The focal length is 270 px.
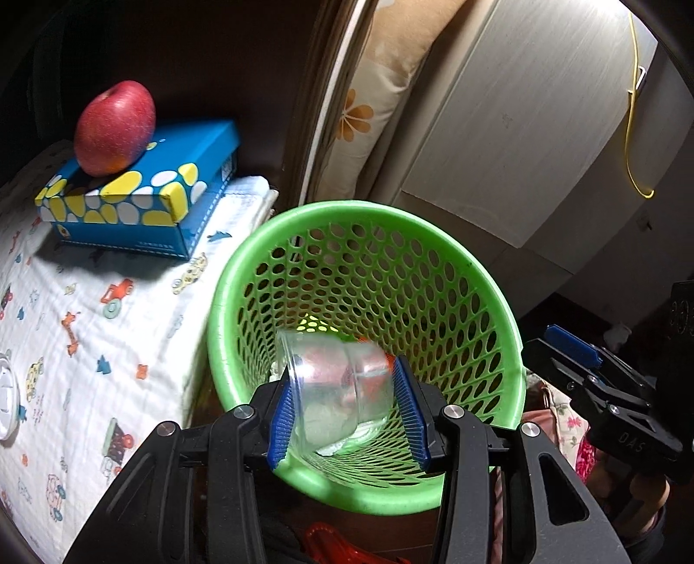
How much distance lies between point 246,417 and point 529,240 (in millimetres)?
762

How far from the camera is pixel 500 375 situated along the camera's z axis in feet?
0.714

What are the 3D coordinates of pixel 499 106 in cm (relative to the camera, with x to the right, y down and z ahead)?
(27.9, -34.5, 33.8)

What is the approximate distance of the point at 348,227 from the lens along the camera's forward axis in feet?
0.856

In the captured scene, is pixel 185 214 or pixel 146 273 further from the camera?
pixel 146 273

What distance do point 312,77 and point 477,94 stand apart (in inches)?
12.66

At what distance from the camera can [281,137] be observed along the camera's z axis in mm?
261

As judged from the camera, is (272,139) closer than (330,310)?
Yes

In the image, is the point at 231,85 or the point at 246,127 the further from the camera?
the point at 246,127

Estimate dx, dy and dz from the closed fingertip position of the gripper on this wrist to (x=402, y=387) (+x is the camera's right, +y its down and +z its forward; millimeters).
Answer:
(23, 3, -27)

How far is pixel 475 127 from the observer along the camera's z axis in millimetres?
387

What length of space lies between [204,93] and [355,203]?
0.738 ft

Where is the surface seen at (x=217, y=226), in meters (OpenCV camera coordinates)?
(-0.137, -0.073, 0.252)

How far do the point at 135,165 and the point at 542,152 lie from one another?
2.130 ft

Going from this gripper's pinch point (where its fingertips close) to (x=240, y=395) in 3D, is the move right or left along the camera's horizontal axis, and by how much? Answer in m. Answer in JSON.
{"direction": "left", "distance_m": 0.058}

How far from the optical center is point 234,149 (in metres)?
0.243

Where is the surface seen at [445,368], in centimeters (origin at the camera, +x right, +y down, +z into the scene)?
(11.8, 8.8, 29.5)

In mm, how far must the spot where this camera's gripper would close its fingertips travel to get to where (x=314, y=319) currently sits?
253

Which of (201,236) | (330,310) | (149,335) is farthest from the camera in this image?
(330,310)

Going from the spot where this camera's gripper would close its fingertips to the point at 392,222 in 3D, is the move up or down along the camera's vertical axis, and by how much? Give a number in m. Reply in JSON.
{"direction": "up", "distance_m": 0.110}

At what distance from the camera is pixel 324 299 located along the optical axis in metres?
0.346

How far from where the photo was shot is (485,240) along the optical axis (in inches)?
24.05

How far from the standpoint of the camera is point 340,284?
0.334 m

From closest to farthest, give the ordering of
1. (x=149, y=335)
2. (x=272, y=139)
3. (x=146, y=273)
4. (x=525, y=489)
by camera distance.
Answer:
(x=525, y=489) → (x=149, y=335) → (x=146, y=273) → (x=272, y=139)

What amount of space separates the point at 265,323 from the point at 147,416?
0.158 metres

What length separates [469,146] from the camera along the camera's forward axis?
0.422m

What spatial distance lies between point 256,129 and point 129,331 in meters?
0.249
